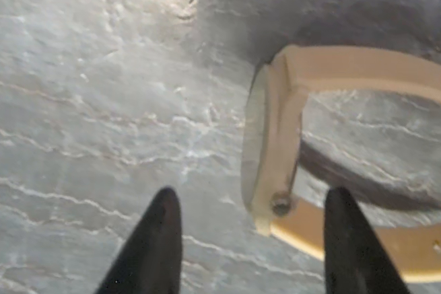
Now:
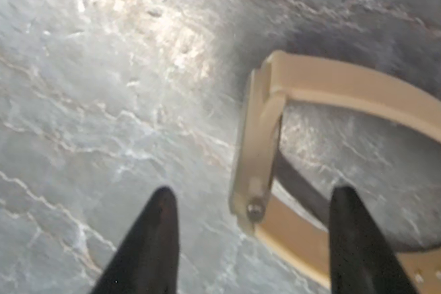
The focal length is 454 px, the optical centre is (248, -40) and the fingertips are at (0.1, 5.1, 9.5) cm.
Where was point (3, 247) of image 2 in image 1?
[90, 261]
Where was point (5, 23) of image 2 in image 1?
[37, 59]
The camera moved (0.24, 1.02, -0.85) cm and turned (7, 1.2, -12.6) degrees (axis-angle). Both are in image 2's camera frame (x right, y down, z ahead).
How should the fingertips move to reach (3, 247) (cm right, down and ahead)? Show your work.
In image 1: (90, 261)
Lens distortion: small
Without the rotation = (90, 261) rotated by (-7, -1.2, 12.6) degrees = (-10, 302)
Parallax in y = 302 − 247 = 55 px
Pixels from centre = 302 − (-40) = 342 px
Depth = (focal length × move down − pixels from centre × move ahead) / parallax = (454 × 1.02 − 342 × (-0.85)) / 55 = (463.08 − (-290.7)) / 55 = 753.78 / 55 = 13.7 cm
Right of the camera ≈ -7.5 cm
Down from the camera ≈ 8.1 cm
From the fingertips = (right, down, depth) − fingertips = (-7.5, 8.1, 13.7) − (0.1, 5.1, 9.5) = (-7.6, 3.0, 4.2) cm
Is that point where the fingertips would close? no
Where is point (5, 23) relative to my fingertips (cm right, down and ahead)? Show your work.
In image 1: (37, 59)
Lens distortion: small
Without the rotation = (37, 59) rotated by (-7, -1.2, 12.6) degrees = (-4, 68)
Parallax in y = 68 − 23 = 45 px
Pixels from centre = 68 − (-40) = 108 px
Depth = (focal length × move down − pixels from centre × move ahead) / parallax = (454 × 1.02 − 108 × (-0.85)) / 45 = (463.08 − (-91.8)) / 45 = 554.88 / 45 = 12.3 cm
Right of the camera = (x − centre x) × depth / focal length = (5 − 248) × 12.3 / 454 = -6.6 cm
Down from the camera = (y − centre y) × depth / focal length = (23 − (-40)) × 12.3 / 454 = 1.7 cm
From the fingertips = (right, down, depth) − fingertips = (-6.6, 1.7, 12.3) − (0.1, 5.1, 9.5) = (-6.7, -3.4, 2.8) cm
Is that point where the fingertips would close? no
